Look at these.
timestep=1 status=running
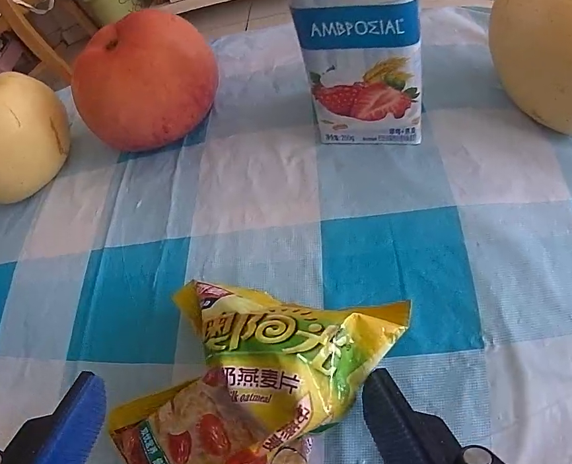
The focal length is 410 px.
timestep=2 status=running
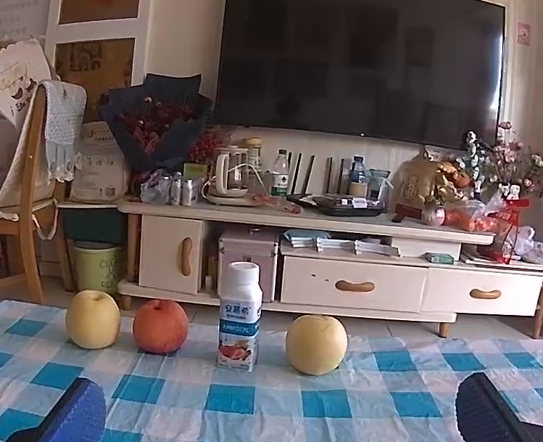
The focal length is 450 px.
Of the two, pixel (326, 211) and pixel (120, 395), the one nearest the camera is pixel (120, 395).
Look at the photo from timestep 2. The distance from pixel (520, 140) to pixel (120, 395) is 199.4 centimeters.
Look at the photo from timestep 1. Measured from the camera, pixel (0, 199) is 20.4 centimeters away.
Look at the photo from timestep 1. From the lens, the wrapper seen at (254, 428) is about 9.4 centimeters away.
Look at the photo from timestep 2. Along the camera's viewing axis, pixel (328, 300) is 167.4 centimeters out.
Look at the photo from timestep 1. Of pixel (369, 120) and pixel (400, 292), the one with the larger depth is pixel (369, 120).
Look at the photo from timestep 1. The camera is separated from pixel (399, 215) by 15.7 centimeters.
